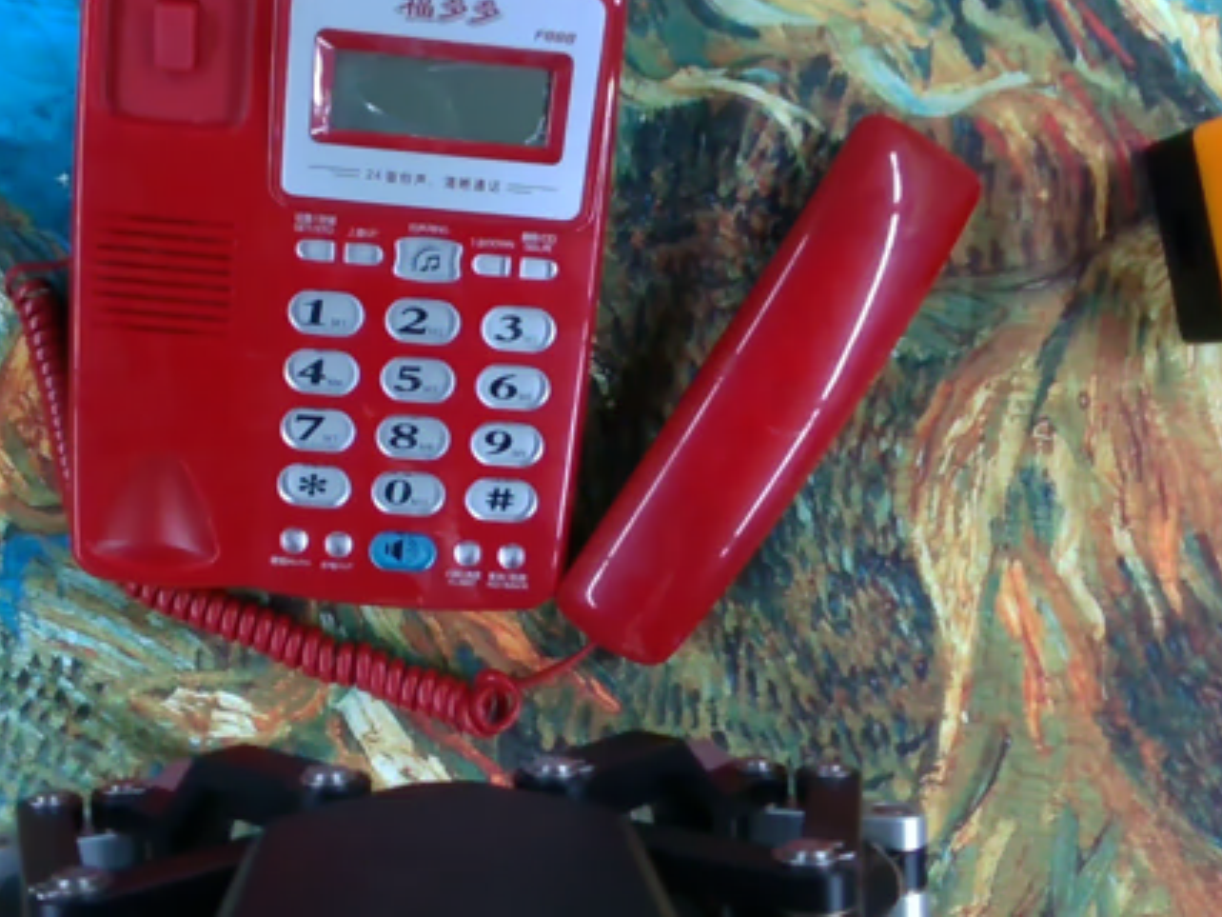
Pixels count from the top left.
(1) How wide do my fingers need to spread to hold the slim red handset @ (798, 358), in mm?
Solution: About 45 mm.
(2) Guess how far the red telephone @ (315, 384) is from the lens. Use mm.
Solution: About 400 mm.
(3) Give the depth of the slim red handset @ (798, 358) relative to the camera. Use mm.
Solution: It's about 408 mm away.
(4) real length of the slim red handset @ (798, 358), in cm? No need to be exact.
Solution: I'd say 19 cm.
